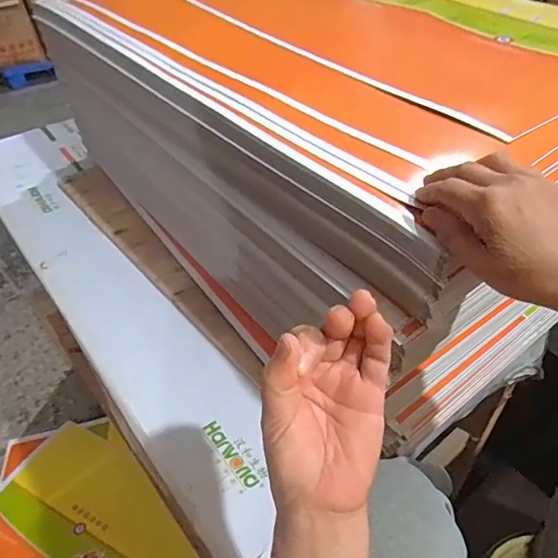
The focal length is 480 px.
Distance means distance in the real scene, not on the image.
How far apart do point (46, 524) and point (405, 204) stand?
1345 millimetres

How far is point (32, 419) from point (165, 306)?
43.80 inches

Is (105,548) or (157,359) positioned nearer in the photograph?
(157,359)

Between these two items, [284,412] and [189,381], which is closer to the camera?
[284,412]

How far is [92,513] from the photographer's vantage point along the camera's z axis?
1322 mm

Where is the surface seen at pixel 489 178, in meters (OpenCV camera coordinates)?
(0.140, -0.066, 0.308)

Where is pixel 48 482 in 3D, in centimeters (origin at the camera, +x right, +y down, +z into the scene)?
(-63.3, 56.9, 138.2)

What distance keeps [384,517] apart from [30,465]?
54.01 inches

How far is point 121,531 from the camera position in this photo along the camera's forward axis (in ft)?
4.243

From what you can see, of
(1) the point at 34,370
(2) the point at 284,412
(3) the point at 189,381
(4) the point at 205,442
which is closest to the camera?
(2) the point at 284,412

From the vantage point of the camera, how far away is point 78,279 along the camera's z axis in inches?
29.87

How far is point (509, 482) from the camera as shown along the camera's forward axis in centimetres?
117.3

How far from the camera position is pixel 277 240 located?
484mm

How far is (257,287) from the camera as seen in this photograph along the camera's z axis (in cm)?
58.6

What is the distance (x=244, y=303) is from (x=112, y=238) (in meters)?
0.302

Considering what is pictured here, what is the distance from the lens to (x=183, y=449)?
52.6 centimetres

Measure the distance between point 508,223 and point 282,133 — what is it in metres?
0.245

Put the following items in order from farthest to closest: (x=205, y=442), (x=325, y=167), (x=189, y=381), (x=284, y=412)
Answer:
(x=189, y=381) > (x=205, y=442) > (x=325, y=167) > (x=284, y=412)

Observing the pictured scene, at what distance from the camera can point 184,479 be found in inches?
20.16

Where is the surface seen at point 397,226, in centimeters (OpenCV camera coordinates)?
(9.0, -3.9, 35.7)

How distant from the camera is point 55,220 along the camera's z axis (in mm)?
887

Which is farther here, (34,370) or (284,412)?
(34,370)

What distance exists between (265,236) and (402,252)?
7.16 inches
